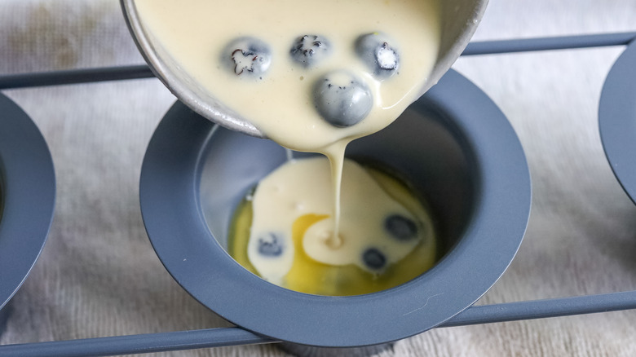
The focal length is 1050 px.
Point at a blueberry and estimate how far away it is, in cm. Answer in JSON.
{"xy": [342, 99], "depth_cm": 25.2}
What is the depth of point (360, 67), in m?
0.26
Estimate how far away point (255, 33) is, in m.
0.26
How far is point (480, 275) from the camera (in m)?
0.25
